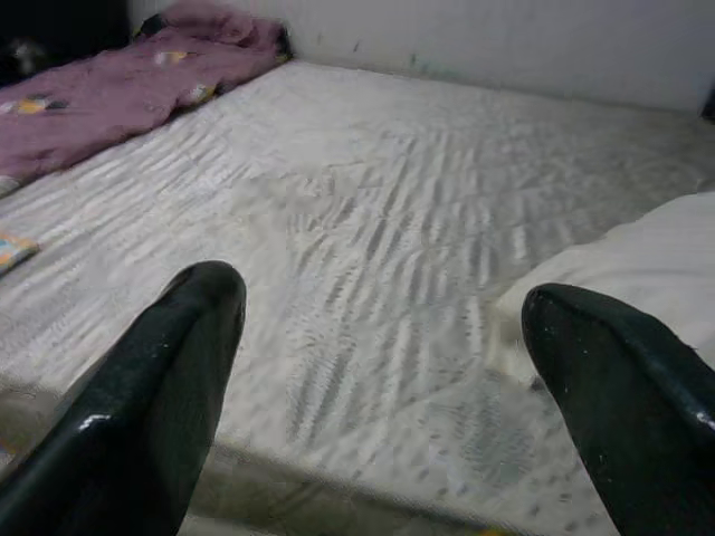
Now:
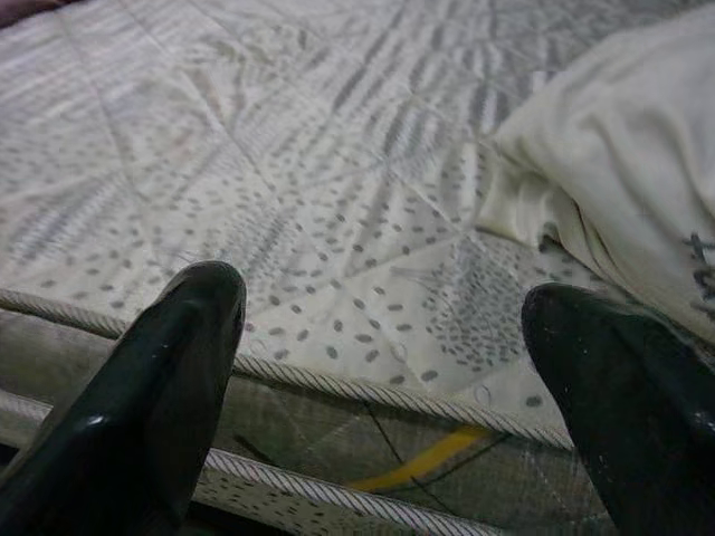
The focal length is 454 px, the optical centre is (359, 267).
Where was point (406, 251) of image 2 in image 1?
[436, 390]
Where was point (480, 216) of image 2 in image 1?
[487, 362]
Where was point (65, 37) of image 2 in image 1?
[137, 174]
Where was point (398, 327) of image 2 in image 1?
[438, 452]
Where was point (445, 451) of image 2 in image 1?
out of view
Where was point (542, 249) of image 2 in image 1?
[532, 390]
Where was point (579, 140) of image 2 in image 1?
hidden
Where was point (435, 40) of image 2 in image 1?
[436, 195]
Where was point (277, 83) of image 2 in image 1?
[319, 231]
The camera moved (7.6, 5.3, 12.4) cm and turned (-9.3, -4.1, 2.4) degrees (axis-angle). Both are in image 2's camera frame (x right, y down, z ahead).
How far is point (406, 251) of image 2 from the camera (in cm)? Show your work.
Match in image 1: (436, 390)
Lens distortion: small
Without the rotation = (436, 390) rotated by (9.3, 4.1, -2.4) degrees = (471, 311)
Shift in x = 471 - 406 = 65 px
Pixels from centre = 471 - 359 = 112 px
Depth = (focal length * move right - pixels from centre * move ahead) / shift = (454 * 7.6 - 112 * 12.4) / 65 = (3450.4 - 1388.8) / 65 = 2061.6 / 65 = 31.7 cm
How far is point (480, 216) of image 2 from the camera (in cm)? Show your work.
Match in image 1: (487, 362)
Lens distortion: small
Without the rotation = (487, 362) rotated by (9.3, 4.1, -2.4) degrees = (522, 282)
Shift in y = 282 - 216 = 66 px
Pixels from centre = 282 - 267 = 15 px
Depth = (focal length * move down - pixels from centre * move ahead) / shift = (454 * 5.3 - 15 * 12.4) / 66 = (2406.2 - 186) / 66 = 2220.2 / 66 = 33.6 cm
